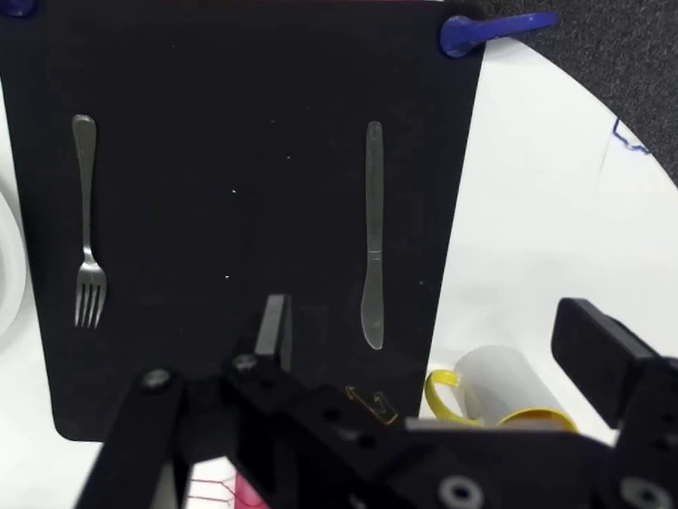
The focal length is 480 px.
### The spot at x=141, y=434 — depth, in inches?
roughly 3.5 in

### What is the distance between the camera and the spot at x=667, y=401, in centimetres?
roughly 9.8 cm

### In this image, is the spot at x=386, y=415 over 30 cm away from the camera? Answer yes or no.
yes

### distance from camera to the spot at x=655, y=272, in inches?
roughly 18.3 in

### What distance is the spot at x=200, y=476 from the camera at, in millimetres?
roughly 519 mm

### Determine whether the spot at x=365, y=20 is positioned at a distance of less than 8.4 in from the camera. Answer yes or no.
no

